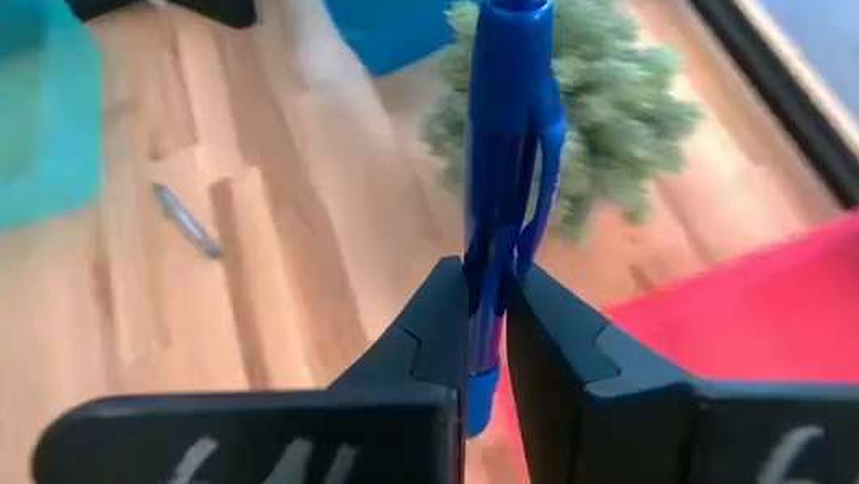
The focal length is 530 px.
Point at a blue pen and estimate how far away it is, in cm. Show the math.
Pixel: (518, 126)
Edges: (468, 164), (559, 167)
Size in the image = sqrt((559 - 468)^2 + (167 - 164)^2) = 91 px
Real size: about 1.4 cm
Distance = focal length * real size / size in the image = 530 * 1.4 / 91 = 8.2 cm
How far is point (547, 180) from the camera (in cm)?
8.5
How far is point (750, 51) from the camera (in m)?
0.389
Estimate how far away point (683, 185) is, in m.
0.368
